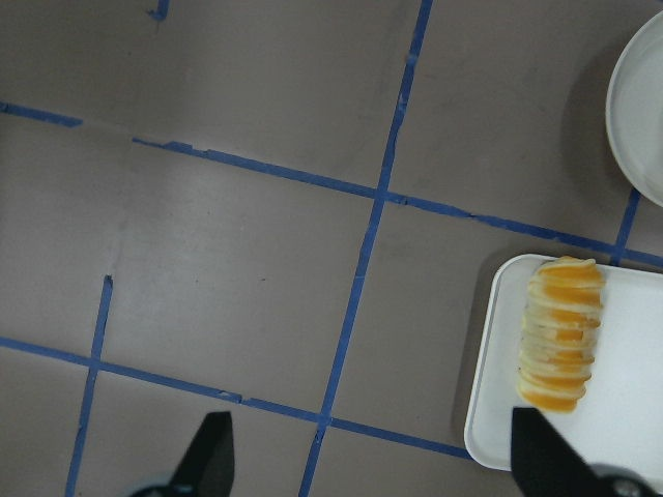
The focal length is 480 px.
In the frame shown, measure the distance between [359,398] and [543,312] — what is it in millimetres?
198

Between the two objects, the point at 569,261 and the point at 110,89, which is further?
the point at 110,89

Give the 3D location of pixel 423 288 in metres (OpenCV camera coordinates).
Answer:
(0.090, 0.038, 0.478)

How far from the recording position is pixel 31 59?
0.463m

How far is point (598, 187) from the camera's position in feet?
1.508

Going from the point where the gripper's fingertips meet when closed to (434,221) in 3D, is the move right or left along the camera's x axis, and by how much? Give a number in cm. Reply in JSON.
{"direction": "right", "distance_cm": 8.7}

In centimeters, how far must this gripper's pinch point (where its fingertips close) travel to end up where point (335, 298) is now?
32.2

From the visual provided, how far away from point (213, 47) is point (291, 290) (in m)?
0.245

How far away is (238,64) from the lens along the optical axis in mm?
457

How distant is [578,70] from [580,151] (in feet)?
0.244

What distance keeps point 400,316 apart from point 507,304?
0.343 ft

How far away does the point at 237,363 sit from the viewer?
1.621 feet

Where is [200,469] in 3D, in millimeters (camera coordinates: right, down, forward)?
(-31, 52, 114)

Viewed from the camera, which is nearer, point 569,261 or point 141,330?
point 569,261

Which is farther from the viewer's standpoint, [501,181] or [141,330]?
[141,330]

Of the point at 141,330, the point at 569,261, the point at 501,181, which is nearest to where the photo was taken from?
the point at 569,261

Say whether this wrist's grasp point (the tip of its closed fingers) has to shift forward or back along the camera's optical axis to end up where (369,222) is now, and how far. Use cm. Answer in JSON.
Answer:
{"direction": "forward", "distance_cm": 31.1}

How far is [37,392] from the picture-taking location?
0.505 m

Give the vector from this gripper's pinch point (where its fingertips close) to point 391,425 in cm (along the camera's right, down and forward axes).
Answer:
(4.8, 12.3, 33.6)

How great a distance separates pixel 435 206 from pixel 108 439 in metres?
0.419

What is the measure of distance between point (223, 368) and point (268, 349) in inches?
2.04

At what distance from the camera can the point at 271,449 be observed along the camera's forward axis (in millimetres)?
506

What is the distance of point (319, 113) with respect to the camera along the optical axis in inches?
18.10

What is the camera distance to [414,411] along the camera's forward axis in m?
0.494

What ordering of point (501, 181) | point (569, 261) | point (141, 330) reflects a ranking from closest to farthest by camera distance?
point (569, 261)
point (501, 181)
point (141, 330)

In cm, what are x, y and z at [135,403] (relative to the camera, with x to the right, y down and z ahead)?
(-20.7, 16.1, 50.4)

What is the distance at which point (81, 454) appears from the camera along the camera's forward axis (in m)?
0.514
